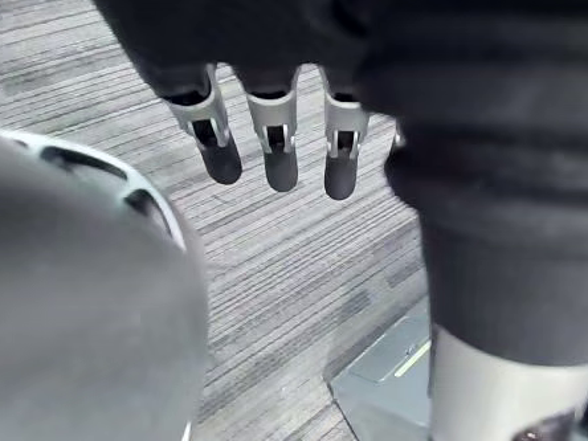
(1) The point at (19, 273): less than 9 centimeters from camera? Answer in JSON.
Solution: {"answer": false}
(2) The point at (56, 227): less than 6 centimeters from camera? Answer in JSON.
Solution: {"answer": false}
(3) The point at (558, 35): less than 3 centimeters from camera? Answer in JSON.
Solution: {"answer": false}
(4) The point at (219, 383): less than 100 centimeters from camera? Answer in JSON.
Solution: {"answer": true}
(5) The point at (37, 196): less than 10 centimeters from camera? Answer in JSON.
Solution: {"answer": false}
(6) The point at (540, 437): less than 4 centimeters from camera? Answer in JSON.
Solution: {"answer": false}
